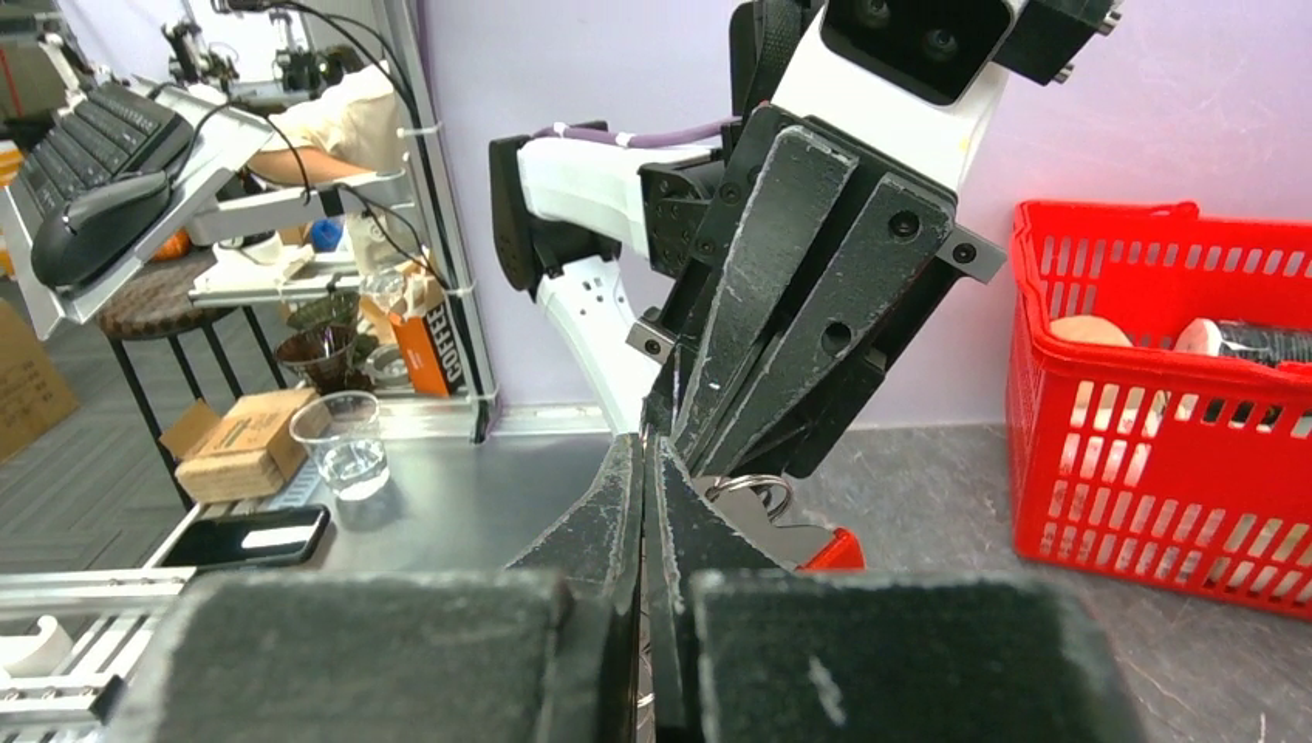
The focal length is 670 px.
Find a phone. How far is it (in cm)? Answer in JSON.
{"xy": [252, 540], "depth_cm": 66.3}
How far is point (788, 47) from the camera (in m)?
0.234
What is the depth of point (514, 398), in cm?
84.2
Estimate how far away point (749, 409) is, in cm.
16.8
